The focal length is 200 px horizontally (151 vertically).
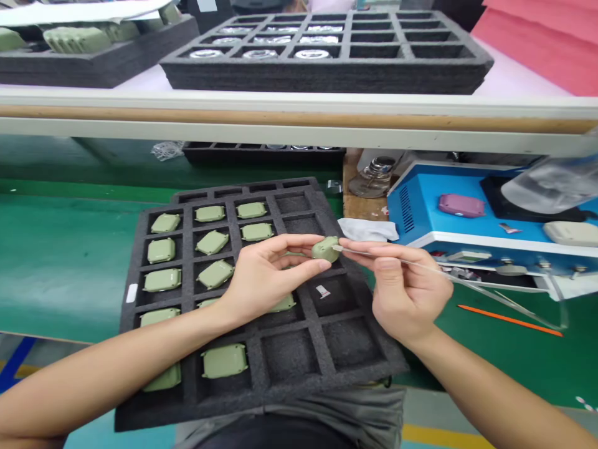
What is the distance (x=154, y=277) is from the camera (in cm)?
26.9

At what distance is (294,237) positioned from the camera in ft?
0.70

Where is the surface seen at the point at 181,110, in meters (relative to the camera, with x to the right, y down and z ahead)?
(-0.135, -0.172, 0.223)

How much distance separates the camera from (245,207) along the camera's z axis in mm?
350

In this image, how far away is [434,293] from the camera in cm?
18.1

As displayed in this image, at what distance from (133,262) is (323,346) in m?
0.29

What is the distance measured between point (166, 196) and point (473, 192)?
1.968 feet

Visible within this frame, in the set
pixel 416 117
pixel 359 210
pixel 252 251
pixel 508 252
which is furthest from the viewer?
pixel 359 210

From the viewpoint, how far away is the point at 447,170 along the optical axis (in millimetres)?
329

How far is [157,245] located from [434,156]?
2.058ft

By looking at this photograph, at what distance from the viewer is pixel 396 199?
386 millimetres

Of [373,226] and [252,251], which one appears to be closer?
[252,251]

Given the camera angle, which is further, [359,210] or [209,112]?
[359,210]

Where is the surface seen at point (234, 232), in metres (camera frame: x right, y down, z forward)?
(-0.104, 0.018, 0.312)

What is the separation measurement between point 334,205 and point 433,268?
28.8 cm

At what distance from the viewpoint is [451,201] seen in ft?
0.90

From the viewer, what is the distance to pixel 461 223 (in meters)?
0.27

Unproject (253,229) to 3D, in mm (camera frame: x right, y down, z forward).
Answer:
(-75, 11, 325)

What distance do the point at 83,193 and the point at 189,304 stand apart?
48.1 cm

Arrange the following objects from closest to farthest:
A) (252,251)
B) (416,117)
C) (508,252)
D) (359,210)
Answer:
1. (252,251)
2. (416,117)
3. (508,252)
4. (359,210)

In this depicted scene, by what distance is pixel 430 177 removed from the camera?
31.9 cm

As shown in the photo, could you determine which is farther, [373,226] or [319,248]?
[373,226]

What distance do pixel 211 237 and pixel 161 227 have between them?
9.2cm
